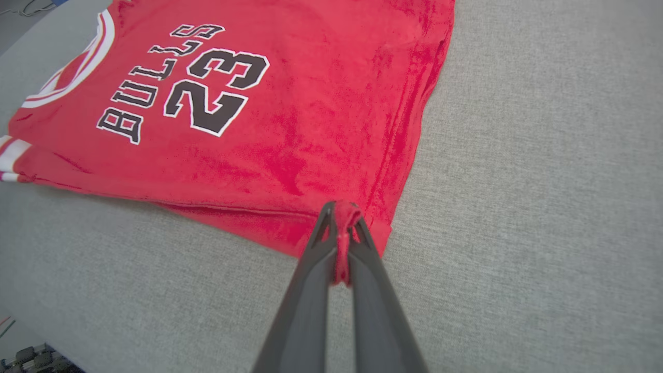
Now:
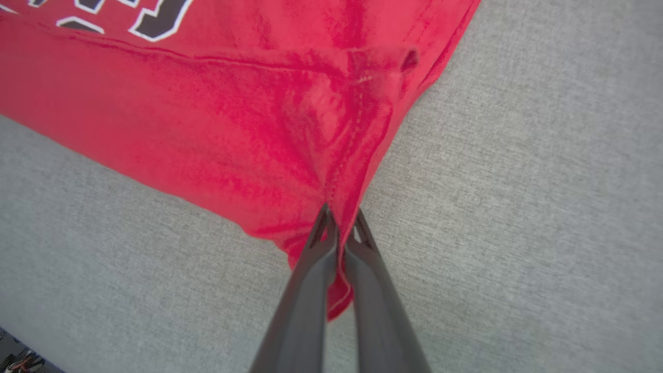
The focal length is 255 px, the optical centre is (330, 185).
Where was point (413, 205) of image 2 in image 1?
[416, 178]
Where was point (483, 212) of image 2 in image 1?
[468, 178]
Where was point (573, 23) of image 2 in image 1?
[502, 63]
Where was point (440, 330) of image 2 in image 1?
[456, 269]
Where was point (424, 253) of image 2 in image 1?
[431, 210]
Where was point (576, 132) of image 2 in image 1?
[521, 122]
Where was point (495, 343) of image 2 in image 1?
[504, 275]
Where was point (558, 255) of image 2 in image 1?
[533, 201]
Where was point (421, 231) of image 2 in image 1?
[426, 195]
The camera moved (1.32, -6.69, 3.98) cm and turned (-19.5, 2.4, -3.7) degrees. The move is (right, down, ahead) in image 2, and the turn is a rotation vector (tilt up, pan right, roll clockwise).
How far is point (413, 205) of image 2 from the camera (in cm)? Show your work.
Same point in image 1: (416, 178)
Lens distortion: small
Corrected for the turn = (416, 178) rotated by (19.5, -2.4, 3.7) degrees = (413, 93)
Parallax in y = 93 − 205 = -112 px
Pixels from centre = 93 − 185 = -92 px
Depth = (focal length × move down − pixels from centre × move ahead) ÷ parallax = (255 × (-6.69) − (-92) × 3.98) ÷ (-112) = (-1705.95 − (-366.16)) ÷ (-112) = -1339.79 ÷ (-112) = 12.0 cm
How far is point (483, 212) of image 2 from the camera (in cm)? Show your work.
Same point in image 1: (468, 178)
Lens distortion: small
Corrected for the turn = (468, 178) rotated by (19.5, -2.4, 3.7) degrees = (466, 97)
Parallax in y = 97 − 212 = -115 px
Pixels from centre = 97 − 185 = -88 px
Depth = (focal length × move down − pixels from centre × move ahead) ÷ parallax = (255 × (-6.69) − (-88) × 3.98) ÷ (-115) = (-1705.95 − (-350.24)) ÷ (-115) = -1355.71 ÷ (-115) = 11.8 cm
